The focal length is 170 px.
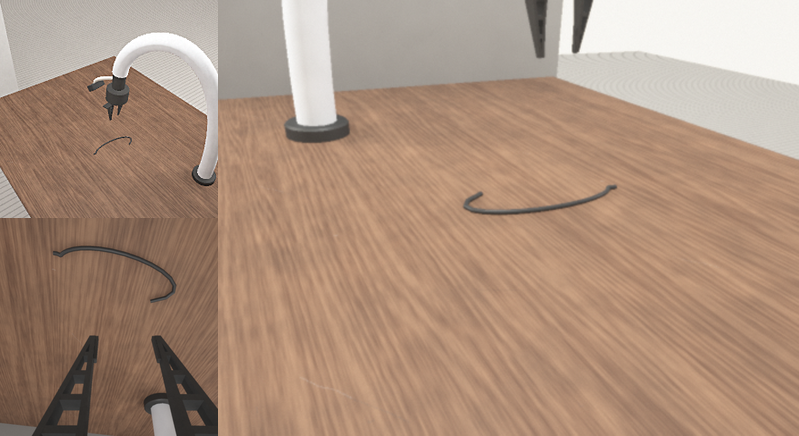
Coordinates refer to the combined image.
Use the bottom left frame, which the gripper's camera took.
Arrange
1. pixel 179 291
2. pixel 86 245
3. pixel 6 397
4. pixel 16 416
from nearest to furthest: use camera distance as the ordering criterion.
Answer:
pixel 86 245
pixel 179 291
pixel 6 397
pixel 16 416

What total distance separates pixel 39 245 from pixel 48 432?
24.3 centimetres

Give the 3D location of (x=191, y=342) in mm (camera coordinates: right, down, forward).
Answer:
(162, 29, 340)

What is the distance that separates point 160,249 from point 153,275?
0.036 metres

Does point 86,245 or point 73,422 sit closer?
point 86,245

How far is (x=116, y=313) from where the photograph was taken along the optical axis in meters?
0.308

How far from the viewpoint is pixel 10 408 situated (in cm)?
54.4

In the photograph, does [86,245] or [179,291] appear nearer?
[86,245]

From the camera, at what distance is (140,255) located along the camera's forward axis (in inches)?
9.66

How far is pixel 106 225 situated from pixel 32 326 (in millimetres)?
224

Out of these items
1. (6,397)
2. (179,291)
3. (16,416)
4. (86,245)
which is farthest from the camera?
(16,416)

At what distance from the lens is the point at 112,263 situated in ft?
0.836

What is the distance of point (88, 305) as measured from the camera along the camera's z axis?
30.1cm

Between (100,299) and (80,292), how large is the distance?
0.034 m

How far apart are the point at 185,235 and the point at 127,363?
26.5cm

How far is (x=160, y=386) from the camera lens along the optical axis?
43.5 cm

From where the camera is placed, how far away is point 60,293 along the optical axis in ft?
0.950

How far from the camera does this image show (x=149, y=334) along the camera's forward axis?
333 mm

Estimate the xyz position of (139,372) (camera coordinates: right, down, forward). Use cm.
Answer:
(7.1, 10.5, 40.5)

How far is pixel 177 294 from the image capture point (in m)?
0.279

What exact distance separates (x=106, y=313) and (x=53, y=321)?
0.102 metres

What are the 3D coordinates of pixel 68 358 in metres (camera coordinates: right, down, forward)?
(-0.090, 0.070, 0.387)
